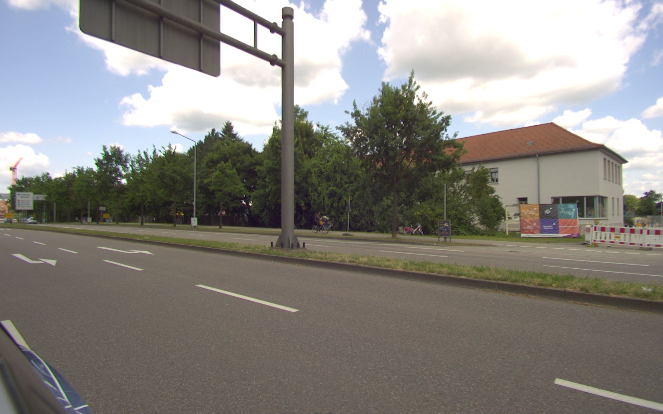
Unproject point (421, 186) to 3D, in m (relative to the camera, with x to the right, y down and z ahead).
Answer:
(6.14, -1.23, 22.13)

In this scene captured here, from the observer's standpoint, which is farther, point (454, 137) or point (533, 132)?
point (533, 132)

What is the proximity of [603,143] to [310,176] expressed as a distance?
2787 centimetres

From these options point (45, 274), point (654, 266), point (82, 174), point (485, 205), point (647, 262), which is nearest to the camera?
point (45, 274)

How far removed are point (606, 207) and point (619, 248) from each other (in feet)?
78.3

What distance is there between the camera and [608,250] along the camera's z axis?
51.0 feet

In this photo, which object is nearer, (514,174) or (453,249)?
(453,249)

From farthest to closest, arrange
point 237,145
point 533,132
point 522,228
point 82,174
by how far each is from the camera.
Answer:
point 82,174 > point 237,145 > point 533,132 > point 522,228

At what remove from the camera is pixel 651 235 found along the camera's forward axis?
20122mm

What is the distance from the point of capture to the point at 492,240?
2104 cm

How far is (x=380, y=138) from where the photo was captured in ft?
62.0

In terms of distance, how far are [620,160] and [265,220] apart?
43.0 m

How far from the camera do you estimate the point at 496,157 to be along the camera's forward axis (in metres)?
39.3

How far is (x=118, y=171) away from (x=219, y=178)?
28682 mm

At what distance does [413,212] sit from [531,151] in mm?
17837

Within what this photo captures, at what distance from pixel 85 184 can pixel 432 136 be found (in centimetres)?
6147

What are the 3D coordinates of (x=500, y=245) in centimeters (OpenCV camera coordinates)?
(914, 202, 1808)

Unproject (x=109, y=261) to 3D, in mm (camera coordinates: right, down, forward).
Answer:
(-6692, 1660, 10621)

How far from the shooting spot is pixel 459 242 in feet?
65.2

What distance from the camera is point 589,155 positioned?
33149 millimetres

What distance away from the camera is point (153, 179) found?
40785mm

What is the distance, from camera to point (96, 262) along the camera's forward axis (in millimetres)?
10368

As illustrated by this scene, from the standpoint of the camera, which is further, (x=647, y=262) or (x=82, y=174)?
(x=82, y=174)
